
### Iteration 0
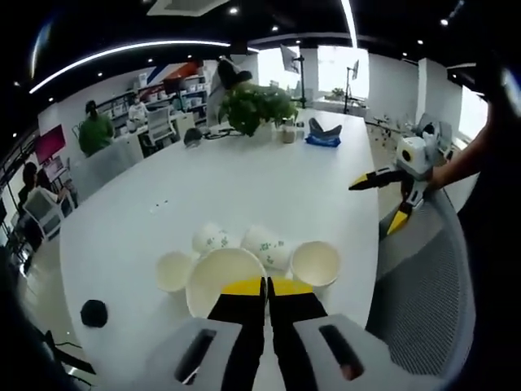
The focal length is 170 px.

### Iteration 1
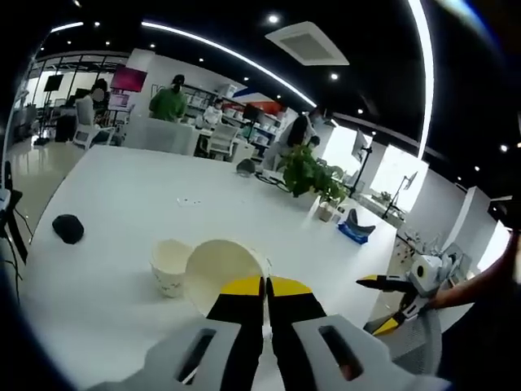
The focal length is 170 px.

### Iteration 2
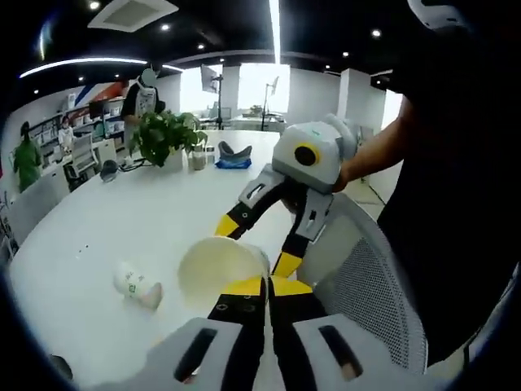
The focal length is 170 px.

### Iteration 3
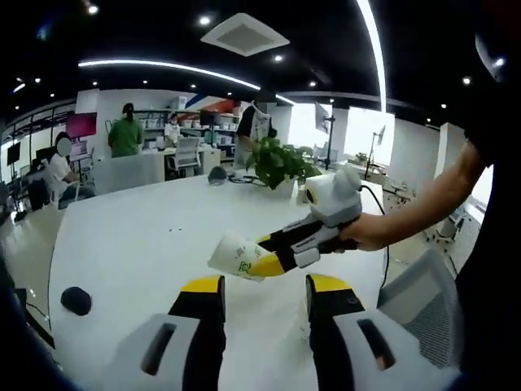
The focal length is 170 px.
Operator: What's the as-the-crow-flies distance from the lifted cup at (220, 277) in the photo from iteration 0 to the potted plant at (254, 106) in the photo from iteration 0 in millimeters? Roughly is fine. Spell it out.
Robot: seven hundred thirty-four millimetres
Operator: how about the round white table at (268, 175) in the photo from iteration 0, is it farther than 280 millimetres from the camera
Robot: yes
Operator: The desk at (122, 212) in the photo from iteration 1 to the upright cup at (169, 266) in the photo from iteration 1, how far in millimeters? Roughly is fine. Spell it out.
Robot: two hundred eighty-eight millimetres
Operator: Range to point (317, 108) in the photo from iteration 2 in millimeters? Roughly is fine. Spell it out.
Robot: four thousand eight hundred thirty-two millimetres
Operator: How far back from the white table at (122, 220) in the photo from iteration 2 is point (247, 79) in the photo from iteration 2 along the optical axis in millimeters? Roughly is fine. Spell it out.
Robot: four thousand two hundred twenty-nine millimetres
